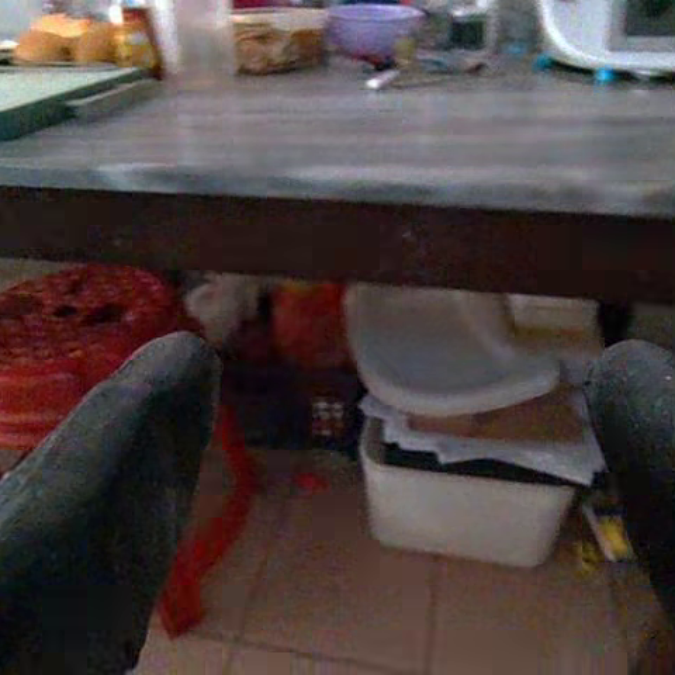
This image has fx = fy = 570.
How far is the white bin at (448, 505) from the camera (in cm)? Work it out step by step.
Real span: about 29.3 cm
Opposite edges: (365, 476), (554, 542)
Span in the image = sqrt((554 - 365)^2 + (542 - 476)^2) = 200 px
Distance from the camera = focal length * real span / span in the image = 570 * 29.3 / 200 = 83.5 cm
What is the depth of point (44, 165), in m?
0.402
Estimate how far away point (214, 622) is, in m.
0.835
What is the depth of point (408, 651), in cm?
79.2
